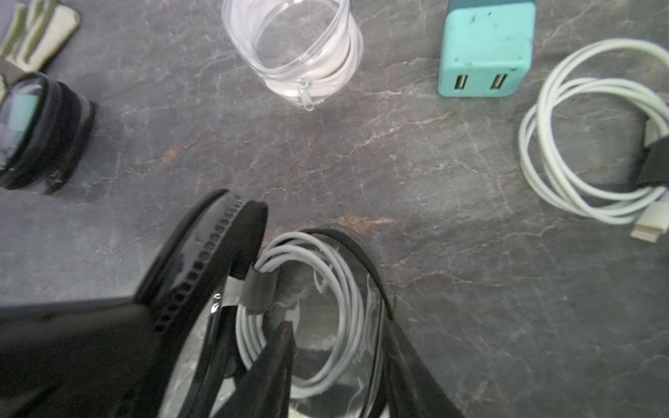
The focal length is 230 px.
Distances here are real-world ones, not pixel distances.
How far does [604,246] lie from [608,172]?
1.34 inches

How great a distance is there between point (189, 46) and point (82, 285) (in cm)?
21.6

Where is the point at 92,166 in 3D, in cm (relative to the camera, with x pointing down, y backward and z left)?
(-3.3, -22.3, 23.2)

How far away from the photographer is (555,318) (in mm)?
106

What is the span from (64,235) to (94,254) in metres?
0.048

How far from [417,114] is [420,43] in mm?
50

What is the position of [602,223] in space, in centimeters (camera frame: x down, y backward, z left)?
(0.9, -11.0, -12.5)

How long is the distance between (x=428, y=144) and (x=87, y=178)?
301 millimetres

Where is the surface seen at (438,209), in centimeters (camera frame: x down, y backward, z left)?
(0.3, -13.0, -5.7)

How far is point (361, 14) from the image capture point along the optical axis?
0.582ft

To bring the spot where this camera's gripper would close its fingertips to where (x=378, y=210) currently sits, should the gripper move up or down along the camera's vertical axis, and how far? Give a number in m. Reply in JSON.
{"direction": "up", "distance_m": 0.047}

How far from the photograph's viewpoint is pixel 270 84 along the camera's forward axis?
6.66 inches

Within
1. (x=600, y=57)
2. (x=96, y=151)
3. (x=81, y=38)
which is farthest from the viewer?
(x=81, y=38)

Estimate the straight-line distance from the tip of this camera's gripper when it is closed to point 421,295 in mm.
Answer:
52

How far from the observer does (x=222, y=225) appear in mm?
79

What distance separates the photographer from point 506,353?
10.8 cm

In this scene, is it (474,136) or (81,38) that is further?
(81,38)

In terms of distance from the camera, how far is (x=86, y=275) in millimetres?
191

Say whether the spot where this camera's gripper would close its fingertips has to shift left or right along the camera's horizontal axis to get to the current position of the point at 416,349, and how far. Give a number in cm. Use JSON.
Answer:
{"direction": "right", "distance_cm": 4.0}

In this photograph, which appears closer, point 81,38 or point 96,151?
point 96,151

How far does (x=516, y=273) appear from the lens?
4.48 inches

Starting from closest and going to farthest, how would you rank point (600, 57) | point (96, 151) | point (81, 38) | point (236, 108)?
point (600, 57), point (236, 108), point (96, 151), point (81, 38)

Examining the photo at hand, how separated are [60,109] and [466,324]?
357 millimetres

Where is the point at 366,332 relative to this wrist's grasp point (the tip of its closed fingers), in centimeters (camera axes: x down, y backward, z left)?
(1.3, -2.9, -1.6)

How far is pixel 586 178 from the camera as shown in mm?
116

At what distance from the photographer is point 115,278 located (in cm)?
18.2
